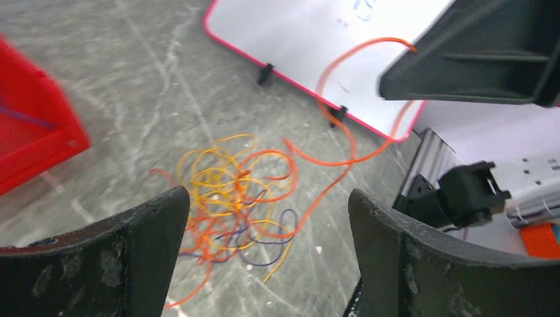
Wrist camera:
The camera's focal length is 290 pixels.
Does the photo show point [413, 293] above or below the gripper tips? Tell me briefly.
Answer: In the photo, point [413, 293] is below the gripper tips.
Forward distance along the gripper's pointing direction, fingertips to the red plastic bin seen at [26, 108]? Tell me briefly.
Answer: Approximately 15cm.
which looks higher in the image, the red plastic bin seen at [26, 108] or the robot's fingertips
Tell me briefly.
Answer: The red plastic bin seen at [26, 108] is higher in the image.
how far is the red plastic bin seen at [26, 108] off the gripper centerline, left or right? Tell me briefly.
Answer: That's 27cm to the left.
